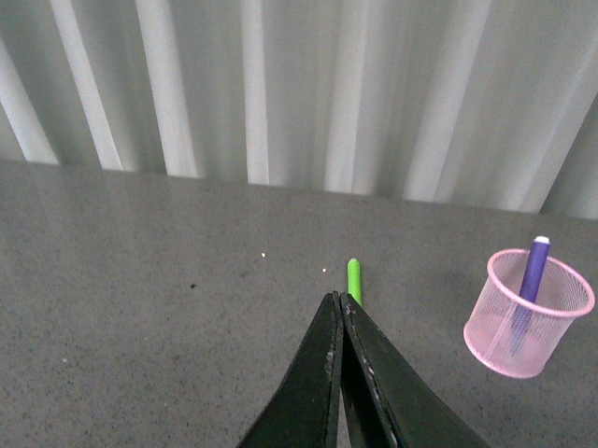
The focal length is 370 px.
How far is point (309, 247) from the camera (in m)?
0.53
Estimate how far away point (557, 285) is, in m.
0.37
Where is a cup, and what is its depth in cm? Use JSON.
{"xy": [528, 315], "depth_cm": 32.6}
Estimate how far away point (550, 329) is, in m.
0.33
